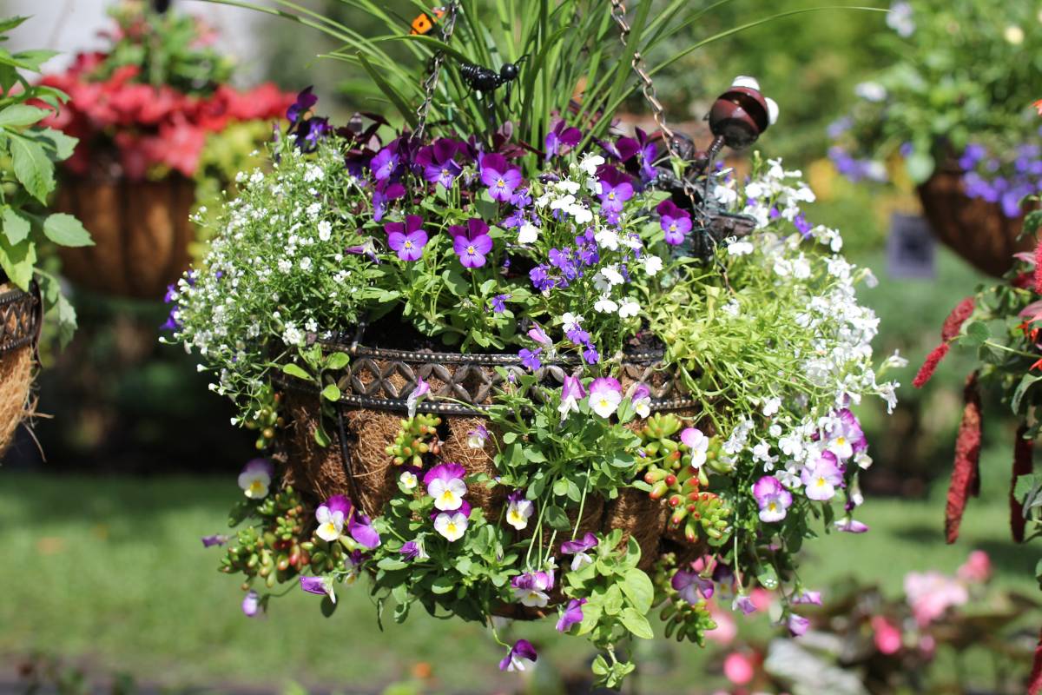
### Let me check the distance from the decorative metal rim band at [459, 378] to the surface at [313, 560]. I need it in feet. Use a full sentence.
Between the decorative metal rim band at [459, 378] and the surface at [313, 560], the distance is 0.7 ft.

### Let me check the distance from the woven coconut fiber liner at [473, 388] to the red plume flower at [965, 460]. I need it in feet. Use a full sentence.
Between the woven coconut fiber liner at [473, 388] and the red plume flower at [965, 460], the distance is 1.6 ft.

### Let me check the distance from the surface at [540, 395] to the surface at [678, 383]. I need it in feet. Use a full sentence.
Between the surface at [540, 395] and the surface at [678, 383], the distance is 0.4 ft.

